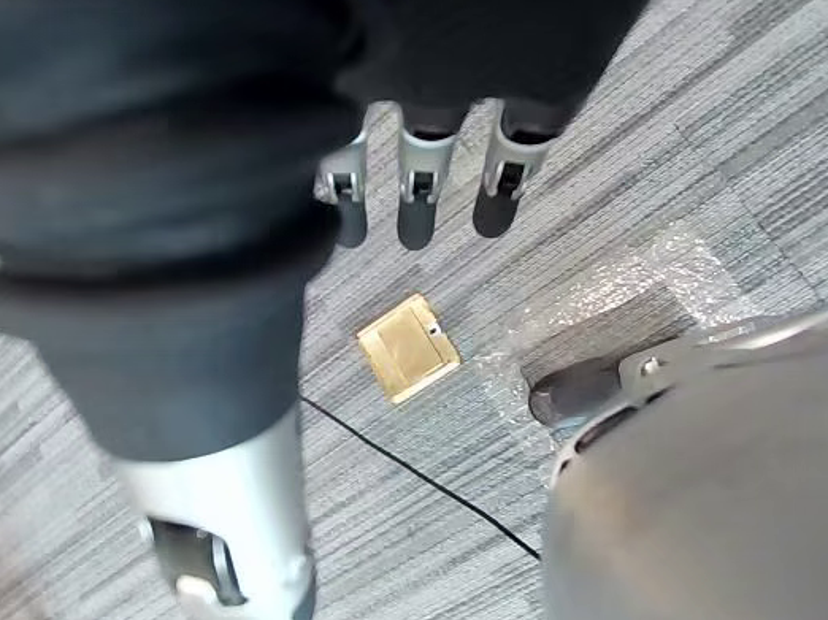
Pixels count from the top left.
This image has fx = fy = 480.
> Width of the brass floor plate please. Measure in cm. Answer in JSON.
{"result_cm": 11.6}
